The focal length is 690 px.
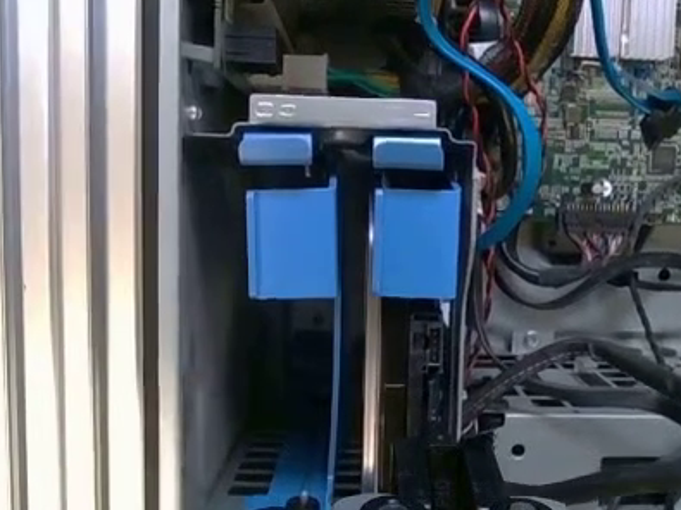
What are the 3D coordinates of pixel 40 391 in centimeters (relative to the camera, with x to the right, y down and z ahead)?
(-13.7, 6.3, 32.1)

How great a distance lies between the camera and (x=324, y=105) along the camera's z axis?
0.16 meters

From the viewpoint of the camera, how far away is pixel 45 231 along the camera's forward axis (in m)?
0.32

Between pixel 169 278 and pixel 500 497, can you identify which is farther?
pixel 169 278

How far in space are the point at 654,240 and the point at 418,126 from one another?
19.5 centimetres

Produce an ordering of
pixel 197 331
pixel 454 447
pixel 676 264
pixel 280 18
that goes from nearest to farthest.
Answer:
pixel 454 447, pixel 197 331, pixel 280 18, pixel 676 264

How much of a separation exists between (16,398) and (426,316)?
0.767 feet

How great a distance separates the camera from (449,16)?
0.26m

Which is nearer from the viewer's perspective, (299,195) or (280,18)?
(299,195)

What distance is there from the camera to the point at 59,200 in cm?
31.5

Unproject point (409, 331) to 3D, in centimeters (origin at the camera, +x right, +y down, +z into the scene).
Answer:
(1.7, 1.9, 17.0)

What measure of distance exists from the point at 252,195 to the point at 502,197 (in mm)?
100

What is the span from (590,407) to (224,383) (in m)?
0.12

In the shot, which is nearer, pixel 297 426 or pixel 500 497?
pixel 500 497

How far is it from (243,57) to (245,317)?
0.11 metres

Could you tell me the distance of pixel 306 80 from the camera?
0.21 meters

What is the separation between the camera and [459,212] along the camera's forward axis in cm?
16.4

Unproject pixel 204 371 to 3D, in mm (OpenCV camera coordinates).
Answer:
(-38, 32, 193)

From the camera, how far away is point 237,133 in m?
0.16

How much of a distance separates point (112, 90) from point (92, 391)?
0.14 meters

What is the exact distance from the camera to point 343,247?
0.17m

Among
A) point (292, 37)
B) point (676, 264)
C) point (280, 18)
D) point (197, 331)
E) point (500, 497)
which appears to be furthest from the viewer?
point (676, 264)

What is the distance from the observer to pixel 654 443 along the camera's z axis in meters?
0.23
